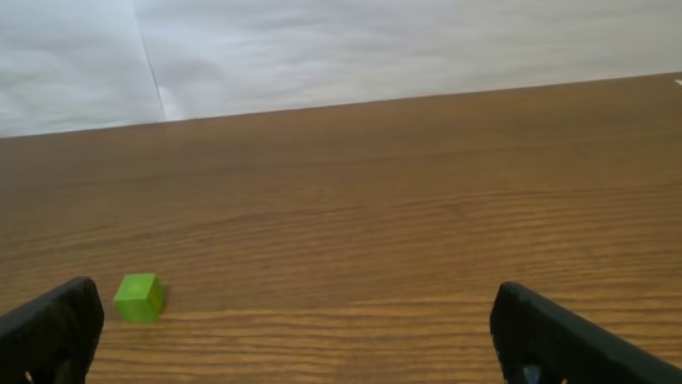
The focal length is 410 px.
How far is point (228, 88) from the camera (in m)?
0.631
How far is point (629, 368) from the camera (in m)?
0.063
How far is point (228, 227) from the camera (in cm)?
41.1
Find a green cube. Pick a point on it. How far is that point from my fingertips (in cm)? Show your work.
Where the fingertips would meet: at (295, 302), depth: about 9.9 cm
Green cube: at (139, 295), depth: about 31.5 cm
Forward = object depth - fingertip depth = 31.5 - 9.9 = 21.6 cm
Right of the fingertips: about -12.1 cm
Down from the fingertips: about 6.1 cm
Distance = sqrt(forward^2 + right^2 + down^2) = sqrt(21.6^2 + (-12.1)^2 + 6.1^2) = 25.5 cm
